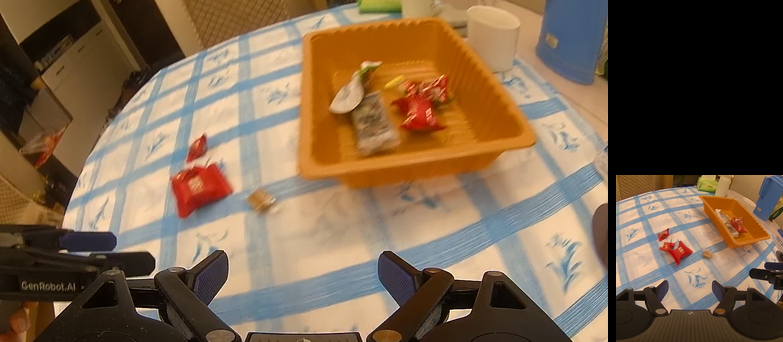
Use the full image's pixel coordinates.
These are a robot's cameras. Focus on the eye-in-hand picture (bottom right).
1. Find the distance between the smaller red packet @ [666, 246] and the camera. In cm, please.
Depth: 25.5 cm.
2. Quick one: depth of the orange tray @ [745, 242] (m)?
It's 0.267 m away.
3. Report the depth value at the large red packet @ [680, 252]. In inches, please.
9.7 in.
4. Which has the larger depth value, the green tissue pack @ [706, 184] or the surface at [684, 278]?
The green tissue pack @ [706, 184] is further away.
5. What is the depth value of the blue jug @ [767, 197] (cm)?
About 42.5 cm from the camera.
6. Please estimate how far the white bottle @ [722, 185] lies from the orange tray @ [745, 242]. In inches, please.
About 16.4 in.
